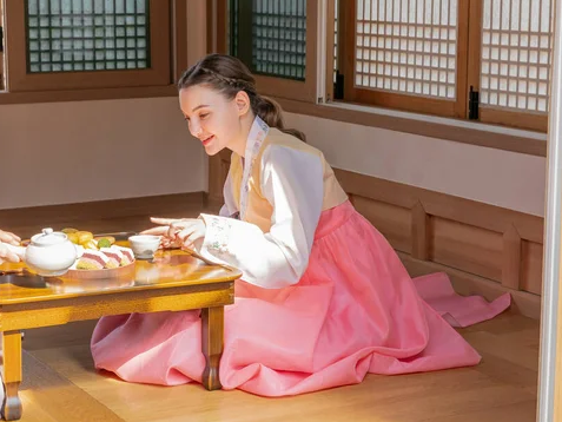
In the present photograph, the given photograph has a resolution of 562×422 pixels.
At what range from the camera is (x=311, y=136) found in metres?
7.44

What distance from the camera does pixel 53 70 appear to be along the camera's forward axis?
8263 millimetres

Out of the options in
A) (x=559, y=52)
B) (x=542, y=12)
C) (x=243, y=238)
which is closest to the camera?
(x=559, y=52)

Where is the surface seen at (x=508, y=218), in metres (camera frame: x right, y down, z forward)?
(0.85, 0.03, 6.03)

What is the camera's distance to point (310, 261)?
5.05m

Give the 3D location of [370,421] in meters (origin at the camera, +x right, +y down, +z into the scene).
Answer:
(0.25, 0.58, 4.45)

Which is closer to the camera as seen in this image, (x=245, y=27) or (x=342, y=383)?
(x=342, y=383)

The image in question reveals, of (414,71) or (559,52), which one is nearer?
(559,52)

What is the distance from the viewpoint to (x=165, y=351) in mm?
4839

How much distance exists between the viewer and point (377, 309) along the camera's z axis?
16.6ft

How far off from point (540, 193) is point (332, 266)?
1114mm

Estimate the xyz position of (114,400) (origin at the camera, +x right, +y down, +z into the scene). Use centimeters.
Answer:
(-48, 55, 466)

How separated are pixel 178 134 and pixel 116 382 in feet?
12.9

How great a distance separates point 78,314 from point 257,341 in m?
0.67

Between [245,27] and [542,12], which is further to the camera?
[245,27]

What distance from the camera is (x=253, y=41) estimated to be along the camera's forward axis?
8.11m

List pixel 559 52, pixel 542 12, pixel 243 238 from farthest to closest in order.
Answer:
pixel 542 12 > pixel 243 238 > pixel 559 52

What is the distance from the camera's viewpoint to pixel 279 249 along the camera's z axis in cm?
476

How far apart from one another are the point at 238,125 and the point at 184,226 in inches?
16.1

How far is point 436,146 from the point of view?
21.2 feet

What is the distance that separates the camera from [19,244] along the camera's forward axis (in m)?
4.70

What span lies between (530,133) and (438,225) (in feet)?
2.46

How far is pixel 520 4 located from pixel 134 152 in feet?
10.0
